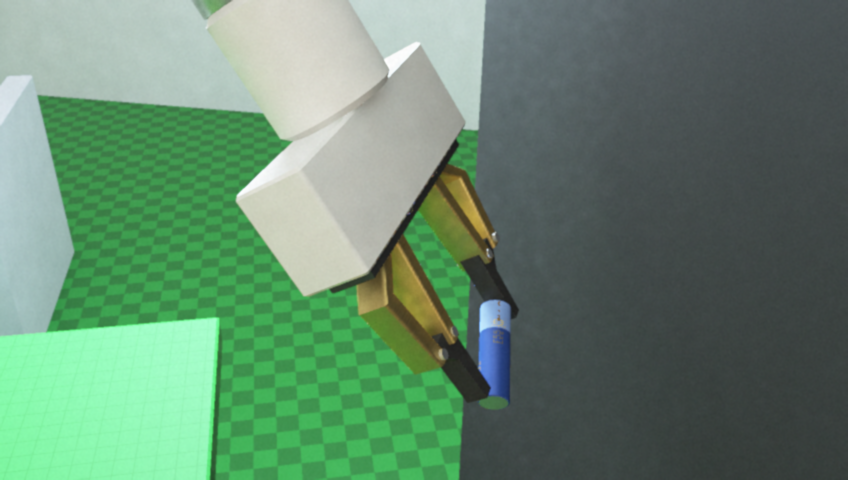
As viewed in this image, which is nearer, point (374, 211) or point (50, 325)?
point (374, 211)

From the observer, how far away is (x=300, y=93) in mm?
309

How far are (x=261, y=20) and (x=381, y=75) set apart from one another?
0.165ft

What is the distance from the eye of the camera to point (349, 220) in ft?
0.955

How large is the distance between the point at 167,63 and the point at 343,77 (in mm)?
2974

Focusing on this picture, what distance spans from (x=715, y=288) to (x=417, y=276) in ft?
0.371

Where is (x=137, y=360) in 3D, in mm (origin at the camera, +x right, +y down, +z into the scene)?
(-222, 94, 642)

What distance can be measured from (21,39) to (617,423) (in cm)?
326.6

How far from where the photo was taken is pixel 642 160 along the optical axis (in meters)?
0.357

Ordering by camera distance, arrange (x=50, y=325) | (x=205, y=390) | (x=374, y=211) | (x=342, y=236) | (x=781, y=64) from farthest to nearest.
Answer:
(x=50, y=325) → (x=205, y=390) → (x=374, y=211) → (x=342, y=236) → (x=781, y=64)

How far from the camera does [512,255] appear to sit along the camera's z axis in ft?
1.907

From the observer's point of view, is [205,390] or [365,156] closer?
[365,156]

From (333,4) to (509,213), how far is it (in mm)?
295

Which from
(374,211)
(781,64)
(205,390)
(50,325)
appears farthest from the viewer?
(50,325)

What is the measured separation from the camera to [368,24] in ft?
9.435

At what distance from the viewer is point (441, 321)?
33.6 centimetres

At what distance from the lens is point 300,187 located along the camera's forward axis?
28.0cm

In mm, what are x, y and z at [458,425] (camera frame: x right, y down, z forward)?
(72, 385, 1718)

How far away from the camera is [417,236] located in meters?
2.365

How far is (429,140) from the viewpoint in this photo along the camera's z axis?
360 mm

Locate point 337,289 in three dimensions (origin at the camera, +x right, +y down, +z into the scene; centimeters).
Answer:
(-3.3, 1.9, 31.1)

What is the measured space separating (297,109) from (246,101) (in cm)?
289.6

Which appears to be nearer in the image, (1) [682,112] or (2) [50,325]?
(1) [682,112]
